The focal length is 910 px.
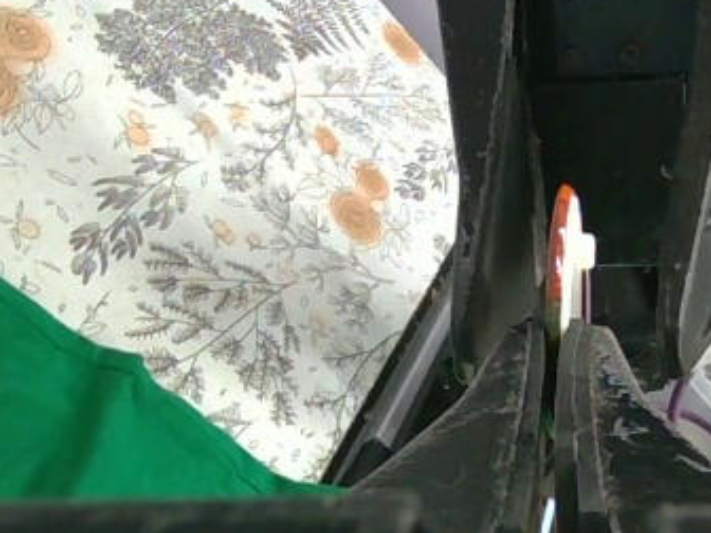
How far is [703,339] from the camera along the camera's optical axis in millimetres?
180

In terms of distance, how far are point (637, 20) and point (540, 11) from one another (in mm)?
25

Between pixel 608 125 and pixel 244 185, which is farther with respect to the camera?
pixel 244 185

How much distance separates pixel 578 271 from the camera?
0.145 m

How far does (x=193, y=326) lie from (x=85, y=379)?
67mm

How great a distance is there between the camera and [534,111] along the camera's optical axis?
232mm

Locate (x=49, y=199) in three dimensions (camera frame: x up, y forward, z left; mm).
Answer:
(29, 431, 127)

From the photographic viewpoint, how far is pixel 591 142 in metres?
0.228

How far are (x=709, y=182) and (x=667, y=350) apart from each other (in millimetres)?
38

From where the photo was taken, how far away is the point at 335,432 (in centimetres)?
46.9

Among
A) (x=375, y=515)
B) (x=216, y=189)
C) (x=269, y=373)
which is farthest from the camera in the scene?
(x=216, y=189)

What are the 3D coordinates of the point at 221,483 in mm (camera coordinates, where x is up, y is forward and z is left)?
(-90, 406, 52)

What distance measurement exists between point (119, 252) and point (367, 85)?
0.894 ft

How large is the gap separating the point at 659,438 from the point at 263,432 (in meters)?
0.363

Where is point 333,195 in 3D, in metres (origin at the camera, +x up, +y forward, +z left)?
(0.043, 0.568, 0.010)

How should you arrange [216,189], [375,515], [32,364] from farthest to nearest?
[216,189]
[32,364]
[375,515]

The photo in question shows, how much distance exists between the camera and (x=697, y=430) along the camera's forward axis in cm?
73.5

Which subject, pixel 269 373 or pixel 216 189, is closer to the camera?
pixel 269 373

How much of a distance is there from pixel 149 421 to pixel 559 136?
0.229 m

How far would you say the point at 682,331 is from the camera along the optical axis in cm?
16.2

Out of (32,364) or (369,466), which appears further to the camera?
(369,466)

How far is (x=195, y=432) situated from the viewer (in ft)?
1.329

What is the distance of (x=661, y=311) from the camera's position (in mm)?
164
